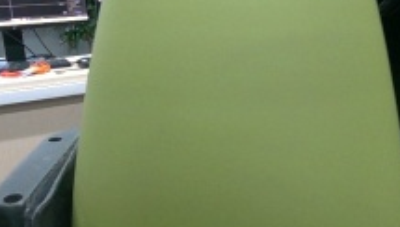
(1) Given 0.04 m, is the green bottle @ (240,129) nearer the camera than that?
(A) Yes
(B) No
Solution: (B)
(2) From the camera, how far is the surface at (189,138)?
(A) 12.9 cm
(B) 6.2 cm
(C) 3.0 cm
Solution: (B)
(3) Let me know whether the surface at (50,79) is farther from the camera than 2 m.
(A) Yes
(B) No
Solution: (B)
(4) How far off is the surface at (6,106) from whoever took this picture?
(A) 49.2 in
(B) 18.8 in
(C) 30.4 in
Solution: (A)
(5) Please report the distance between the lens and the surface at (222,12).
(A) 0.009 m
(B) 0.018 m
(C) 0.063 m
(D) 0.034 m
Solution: (C)
